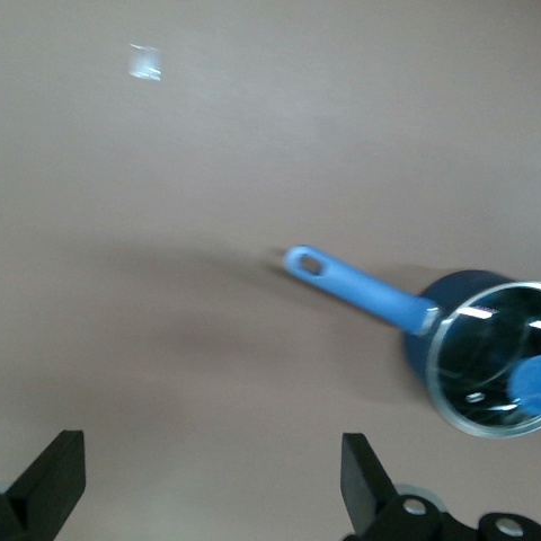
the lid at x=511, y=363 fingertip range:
408 millimetres
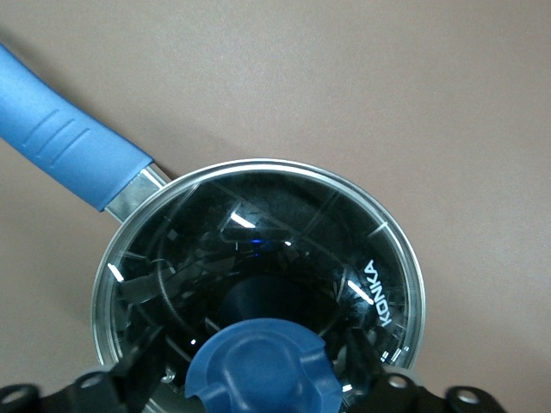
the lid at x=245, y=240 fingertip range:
48 millimetres
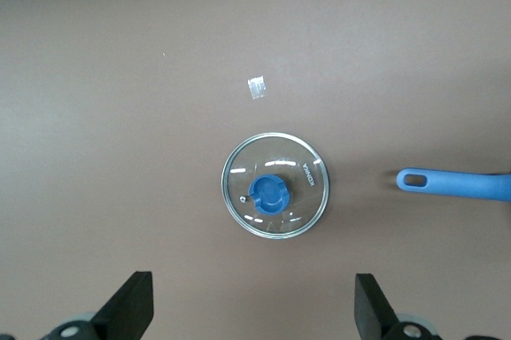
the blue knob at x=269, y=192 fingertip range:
334 millimetres
